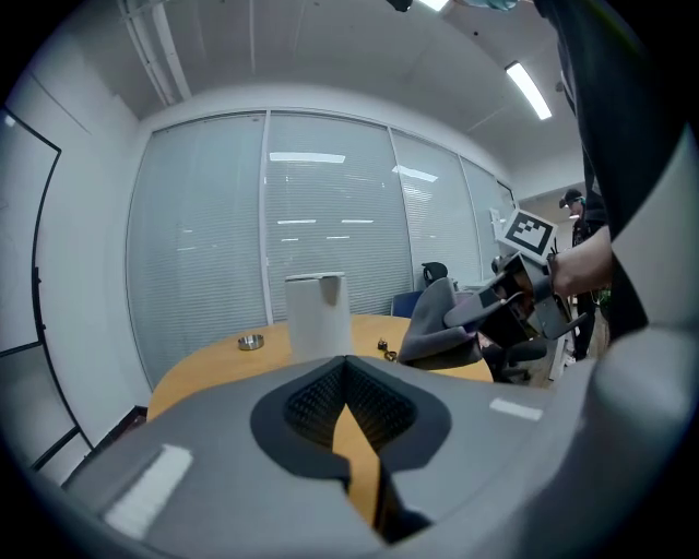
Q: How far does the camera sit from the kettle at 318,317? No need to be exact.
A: 0.30 m
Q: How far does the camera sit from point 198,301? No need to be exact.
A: 0.80 m
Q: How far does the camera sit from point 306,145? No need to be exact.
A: 1.04 m
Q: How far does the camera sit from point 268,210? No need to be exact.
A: 0.96 m
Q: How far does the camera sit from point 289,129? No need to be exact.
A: 0.99 m
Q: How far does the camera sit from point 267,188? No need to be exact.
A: 0.96 m
